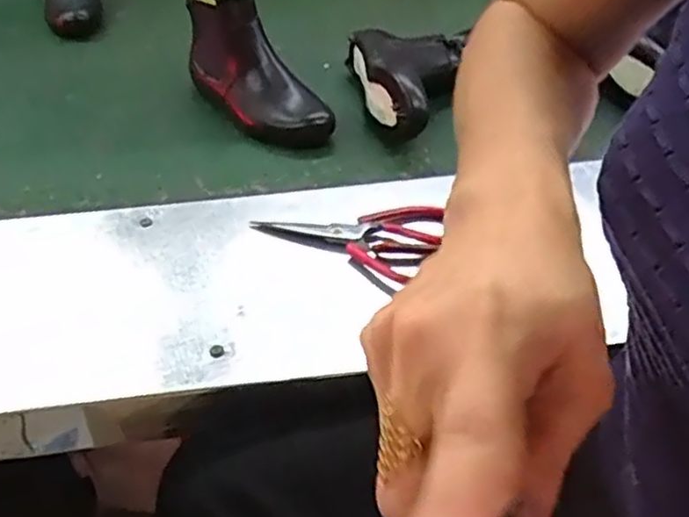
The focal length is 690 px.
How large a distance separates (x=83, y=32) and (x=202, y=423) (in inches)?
29.80

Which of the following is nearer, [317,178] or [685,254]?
[685,254]

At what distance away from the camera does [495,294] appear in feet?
0.64

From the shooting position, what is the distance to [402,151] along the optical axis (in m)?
0.77

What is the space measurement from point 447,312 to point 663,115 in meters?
0.10

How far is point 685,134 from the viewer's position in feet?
0.72

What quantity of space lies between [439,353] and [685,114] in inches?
4.49

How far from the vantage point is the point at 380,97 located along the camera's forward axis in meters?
0.78

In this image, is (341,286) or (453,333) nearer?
(453,333)

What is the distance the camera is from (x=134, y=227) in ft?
2.12

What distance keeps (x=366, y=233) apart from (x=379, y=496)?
0.44 metres

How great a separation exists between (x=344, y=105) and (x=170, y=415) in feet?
1.69

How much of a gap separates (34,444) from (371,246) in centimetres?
31.5

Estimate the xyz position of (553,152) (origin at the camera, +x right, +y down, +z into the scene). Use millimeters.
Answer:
(84, -43, 276)

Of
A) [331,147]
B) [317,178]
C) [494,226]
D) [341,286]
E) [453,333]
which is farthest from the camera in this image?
[331,147]

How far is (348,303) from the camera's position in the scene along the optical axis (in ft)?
2.20

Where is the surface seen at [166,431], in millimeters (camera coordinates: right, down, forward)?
(-131, 127, 506)

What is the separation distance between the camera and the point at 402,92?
29.38 inches

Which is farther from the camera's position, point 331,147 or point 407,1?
point 407,1

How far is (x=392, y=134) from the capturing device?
76.8 cm

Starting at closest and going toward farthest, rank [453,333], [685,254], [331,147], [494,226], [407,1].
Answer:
[453,333]
[685,254]
[494,226]
[331,147]
[407,1]

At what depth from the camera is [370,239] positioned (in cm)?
63.0

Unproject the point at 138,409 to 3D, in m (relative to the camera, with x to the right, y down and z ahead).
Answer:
(-0.151, 0.110, 0.502)
